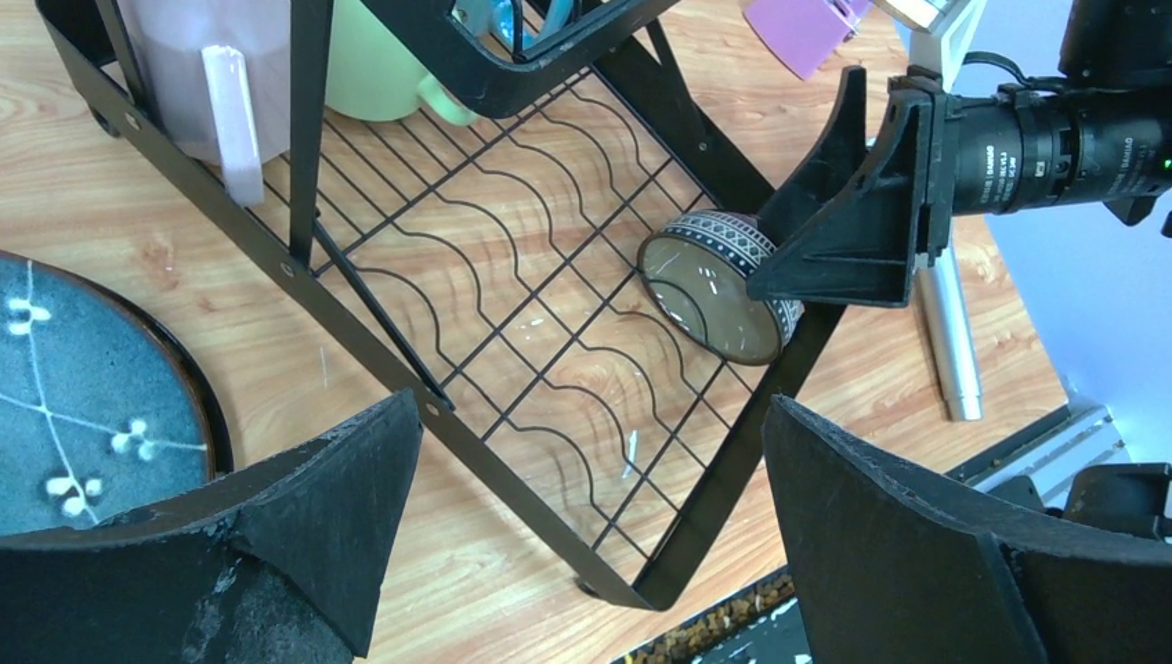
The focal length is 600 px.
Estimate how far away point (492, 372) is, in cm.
37.0
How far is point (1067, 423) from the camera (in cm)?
64.0
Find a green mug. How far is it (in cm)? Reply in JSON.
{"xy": [380, 83], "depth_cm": 34.1}
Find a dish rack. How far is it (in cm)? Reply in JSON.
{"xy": [445, 235], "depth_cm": 38.2}
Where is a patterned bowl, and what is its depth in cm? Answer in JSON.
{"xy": [701, 256], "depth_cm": 36.8}
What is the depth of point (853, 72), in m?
0.341
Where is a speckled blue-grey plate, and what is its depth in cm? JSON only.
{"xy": [111, 418], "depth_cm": 24.3}
